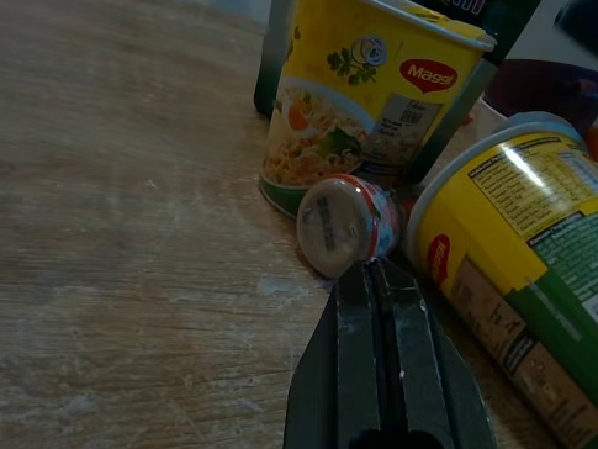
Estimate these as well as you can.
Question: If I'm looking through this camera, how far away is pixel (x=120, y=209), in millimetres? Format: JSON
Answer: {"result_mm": 201}

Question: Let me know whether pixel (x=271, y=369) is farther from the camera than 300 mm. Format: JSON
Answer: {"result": false}

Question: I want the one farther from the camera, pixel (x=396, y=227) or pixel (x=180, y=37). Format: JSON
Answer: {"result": "pixel (x=180, y=37)"}

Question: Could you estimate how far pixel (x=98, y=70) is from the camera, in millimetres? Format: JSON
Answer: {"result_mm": 303}

